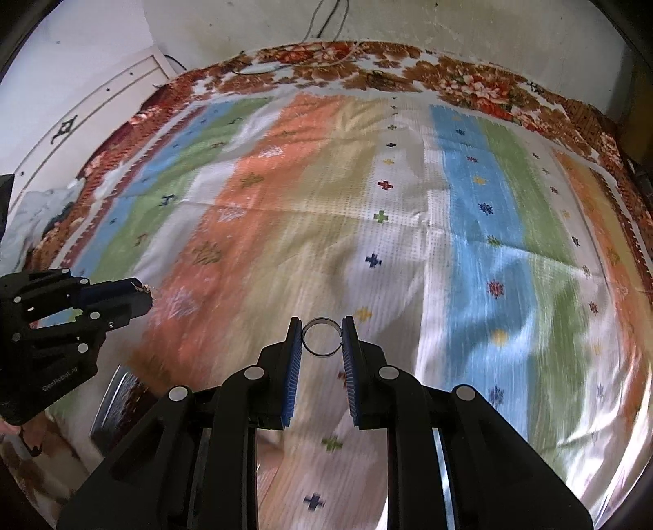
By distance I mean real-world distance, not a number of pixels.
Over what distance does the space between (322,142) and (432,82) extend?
460 mm

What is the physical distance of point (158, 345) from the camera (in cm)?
21.6

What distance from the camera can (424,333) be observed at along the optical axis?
0.674 feet

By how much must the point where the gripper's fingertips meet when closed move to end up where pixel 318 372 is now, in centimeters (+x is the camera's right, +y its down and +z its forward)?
(-0.7, 5.2, 6.8)

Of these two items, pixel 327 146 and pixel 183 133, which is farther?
pixel 183 133

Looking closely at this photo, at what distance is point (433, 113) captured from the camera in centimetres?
42.5

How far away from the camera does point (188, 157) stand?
0.41m

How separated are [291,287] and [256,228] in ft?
0.31

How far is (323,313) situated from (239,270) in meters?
0.10

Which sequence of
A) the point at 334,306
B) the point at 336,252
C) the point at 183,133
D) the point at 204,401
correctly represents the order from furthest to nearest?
the point at 183,133 > the point at 336,252 > the point at 334,306 > the point at 204,401

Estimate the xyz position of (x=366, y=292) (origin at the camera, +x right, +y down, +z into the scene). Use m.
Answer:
(0.038, 0.024, 0.233)

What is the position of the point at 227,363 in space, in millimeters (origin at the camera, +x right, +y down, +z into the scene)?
(-90, 88, 205)

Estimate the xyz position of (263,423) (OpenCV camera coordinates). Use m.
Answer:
(-0.020, 0.049, 0.066)

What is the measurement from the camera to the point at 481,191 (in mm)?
291

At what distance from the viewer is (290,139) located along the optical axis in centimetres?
39.2

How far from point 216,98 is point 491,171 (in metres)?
0.75

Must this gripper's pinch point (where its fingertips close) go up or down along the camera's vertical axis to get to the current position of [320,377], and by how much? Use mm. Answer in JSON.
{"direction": "down", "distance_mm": 55}

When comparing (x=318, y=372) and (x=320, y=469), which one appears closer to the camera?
(x=320, y=469)

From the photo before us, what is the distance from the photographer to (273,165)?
0.35 metres

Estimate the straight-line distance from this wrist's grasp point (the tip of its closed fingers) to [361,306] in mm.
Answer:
101

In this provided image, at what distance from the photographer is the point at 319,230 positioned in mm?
275

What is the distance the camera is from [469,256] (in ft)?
0.79

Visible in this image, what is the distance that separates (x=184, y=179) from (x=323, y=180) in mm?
246

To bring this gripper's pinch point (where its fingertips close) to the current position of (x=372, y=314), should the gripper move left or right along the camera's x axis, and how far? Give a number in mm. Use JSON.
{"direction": "right", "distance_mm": 40}

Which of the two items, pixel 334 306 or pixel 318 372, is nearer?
pixel 318 372

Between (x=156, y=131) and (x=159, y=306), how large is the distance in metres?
0.60

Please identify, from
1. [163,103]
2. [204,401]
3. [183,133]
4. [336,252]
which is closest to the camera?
[204,401]
